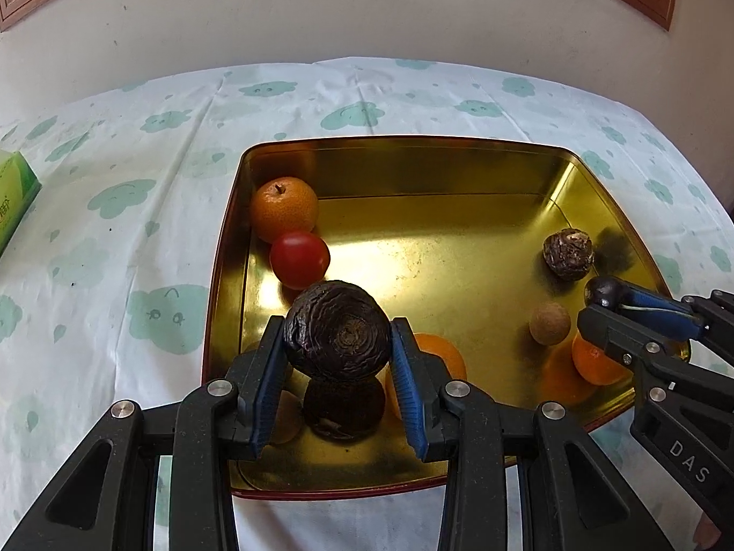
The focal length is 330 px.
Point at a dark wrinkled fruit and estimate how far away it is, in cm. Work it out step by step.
Pixel: (336, 330)
Endpoints: (283, 331), (390, 331)
Apparent span = 390 - 283 = 107 px
Actual span ≈ 3.6 cm
Distance = focal length · actual span / apparent span = 330 · 3.6 / 107 = 11.1 cm
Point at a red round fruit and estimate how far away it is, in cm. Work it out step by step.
Pixel: (298, 255)
Endpoints: (273, 272), (325, 243)
Apparent span = √((325 - 273)² + (272 - 243)²) = 60 px
Actual span ≈ 3.0 cm
Distance = focal length · actual span / apparent span = 330 · 3.0 / 60 = 16.5 cm
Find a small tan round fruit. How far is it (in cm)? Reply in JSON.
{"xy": [551, 320], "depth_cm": 14.1}
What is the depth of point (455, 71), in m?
0.395
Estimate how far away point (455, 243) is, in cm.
20.1
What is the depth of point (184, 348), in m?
0.153
